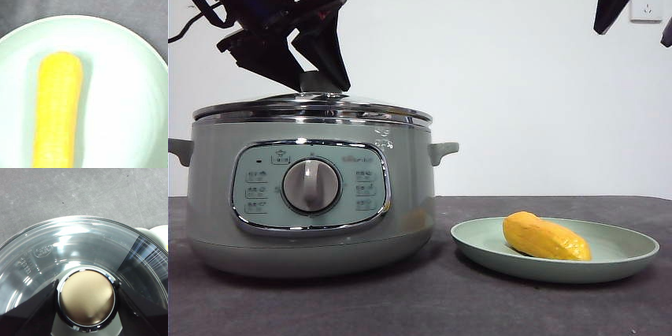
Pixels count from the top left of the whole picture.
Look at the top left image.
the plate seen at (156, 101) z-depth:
347 mm
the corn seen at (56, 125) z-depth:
313 mm
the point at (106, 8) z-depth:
399 mm
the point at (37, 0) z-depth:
407 mm
